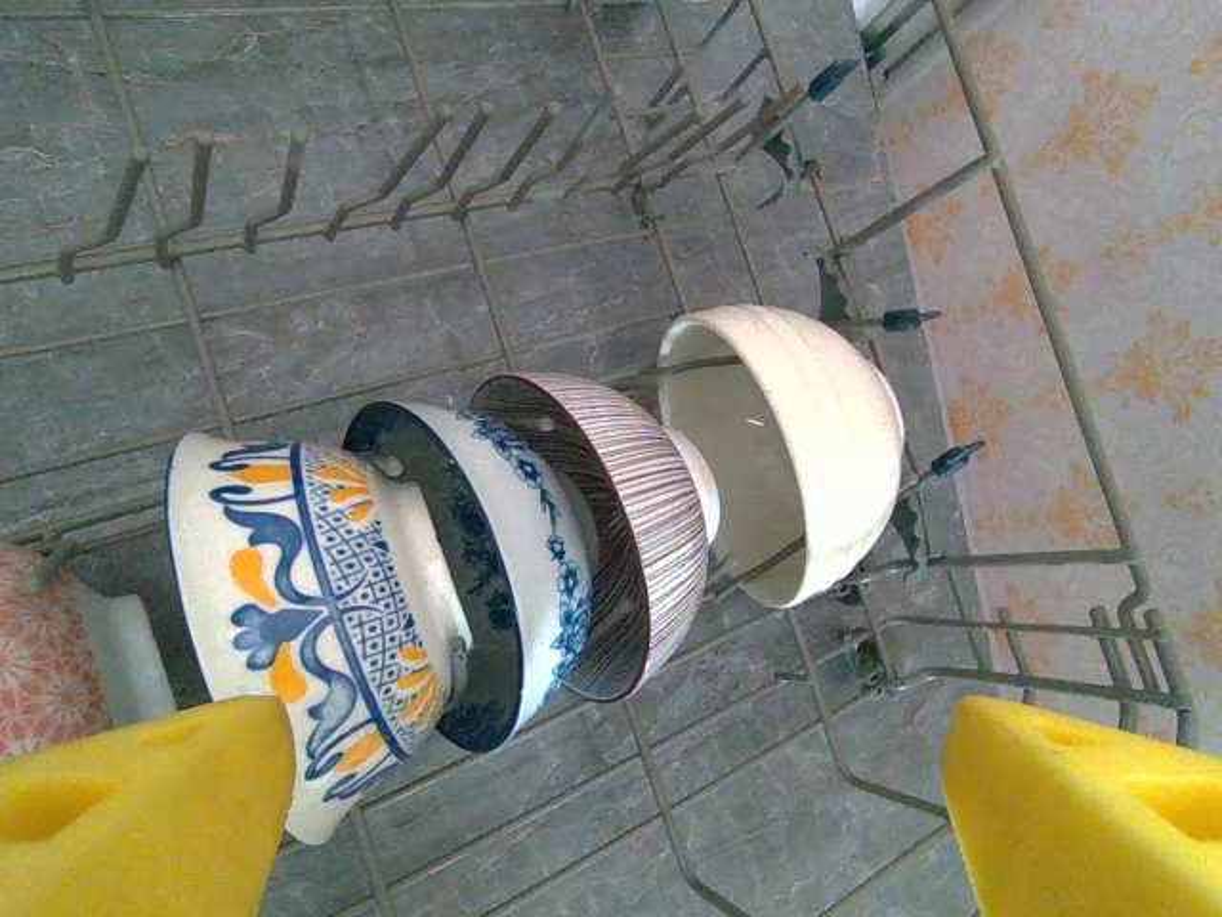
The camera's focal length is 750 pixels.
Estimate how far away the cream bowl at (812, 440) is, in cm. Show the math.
Real size ~ 9.8 cm
Opposite edges: (737, 306), (845, 573)
Apparent size = sqrt((845 - 737)**2 + (573 - 306)**2) = 288 px
Depth = focal length * real size / apparent size = 750 * 9.8 / 288 = 25.5 cm
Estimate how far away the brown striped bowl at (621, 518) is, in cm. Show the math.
Real size ~ 8.9 cm
Opposite edges: (568, 377), (663, 659)
Apparent size = sqrt((663 - 568)**2 + (659 - 377)**2) = 298 px
Depth = focal length * real size / apparent size = 750 * 8.9 / 298 = 22.4 cm
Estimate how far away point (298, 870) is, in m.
0.276
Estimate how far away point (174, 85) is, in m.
0.308
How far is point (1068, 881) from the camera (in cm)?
7.0
